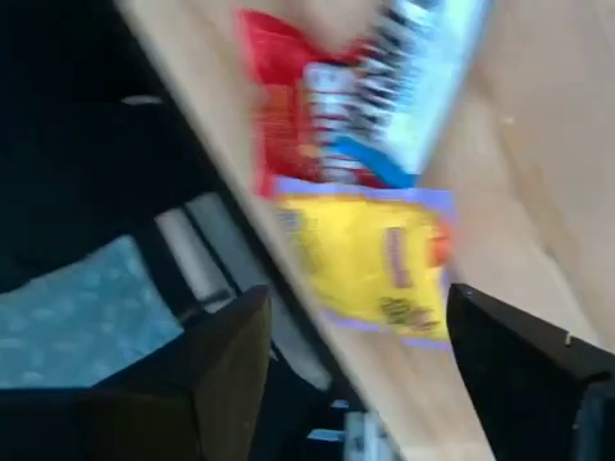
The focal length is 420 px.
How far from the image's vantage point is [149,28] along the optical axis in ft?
0.683

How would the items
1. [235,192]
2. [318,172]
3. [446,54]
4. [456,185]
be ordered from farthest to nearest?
[235,192] > [318,172] > [456,185] > [446,54]

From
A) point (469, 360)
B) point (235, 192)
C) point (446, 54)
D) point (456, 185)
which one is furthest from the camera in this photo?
point (235, 192)

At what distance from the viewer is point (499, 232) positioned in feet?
0.469

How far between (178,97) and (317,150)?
99 millimetres

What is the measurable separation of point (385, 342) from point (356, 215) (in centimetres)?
8.0

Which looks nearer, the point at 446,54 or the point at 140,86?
the point at 446,54

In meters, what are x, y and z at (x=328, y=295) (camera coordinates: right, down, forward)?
(0.010, 0.031, 0.197)

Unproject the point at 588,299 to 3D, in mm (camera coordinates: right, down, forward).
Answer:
(94, 23, 134)

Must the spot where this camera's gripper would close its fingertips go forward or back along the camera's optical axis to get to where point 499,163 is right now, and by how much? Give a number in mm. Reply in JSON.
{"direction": "forward", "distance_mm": 24}

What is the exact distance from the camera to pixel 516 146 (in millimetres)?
127

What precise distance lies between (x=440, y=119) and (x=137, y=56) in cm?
17.2

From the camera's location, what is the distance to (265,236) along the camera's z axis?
0.226 metres

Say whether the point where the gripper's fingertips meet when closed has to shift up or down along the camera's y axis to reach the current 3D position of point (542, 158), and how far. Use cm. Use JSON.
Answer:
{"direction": "up", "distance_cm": 4.1}

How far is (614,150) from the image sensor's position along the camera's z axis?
111 mm

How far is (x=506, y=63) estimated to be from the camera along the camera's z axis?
118 mm

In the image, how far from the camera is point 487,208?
0.142m

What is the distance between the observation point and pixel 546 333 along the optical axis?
75 mm

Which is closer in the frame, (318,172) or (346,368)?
(318,172)

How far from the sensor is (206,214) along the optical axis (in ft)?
0.820

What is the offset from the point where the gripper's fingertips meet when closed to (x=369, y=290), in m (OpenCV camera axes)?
(0.011, 0.006, 0.064)

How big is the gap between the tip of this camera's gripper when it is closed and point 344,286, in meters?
0.074

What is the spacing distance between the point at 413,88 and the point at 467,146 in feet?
0.103

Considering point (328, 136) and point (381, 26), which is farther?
point (328, 136)

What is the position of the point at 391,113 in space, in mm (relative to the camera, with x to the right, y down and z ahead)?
(26, -36, 127)
